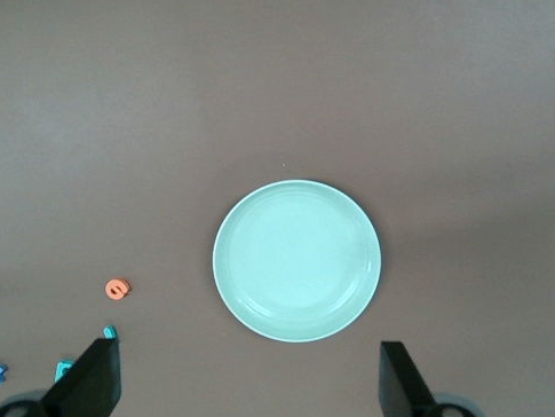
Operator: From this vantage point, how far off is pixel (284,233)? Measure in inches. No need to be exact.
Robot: 21in
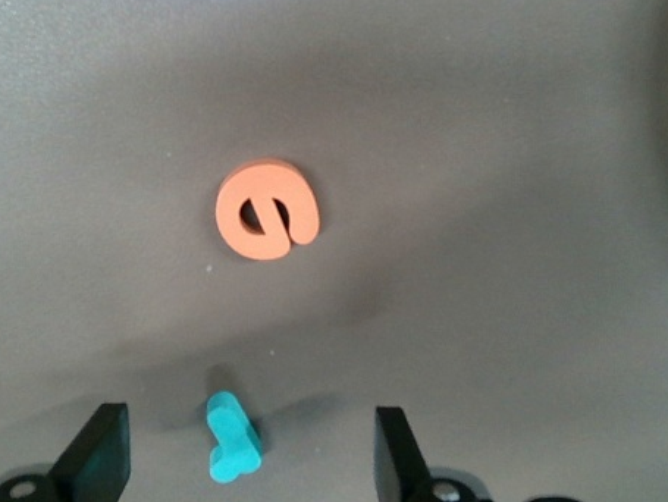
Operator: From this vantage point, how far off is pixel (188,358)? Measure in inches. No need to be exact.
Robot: 6in
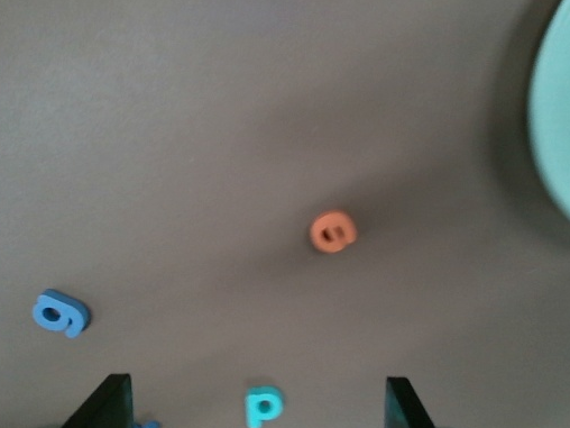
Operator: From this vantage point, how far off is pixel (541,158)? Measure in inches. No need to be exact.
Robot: 10in
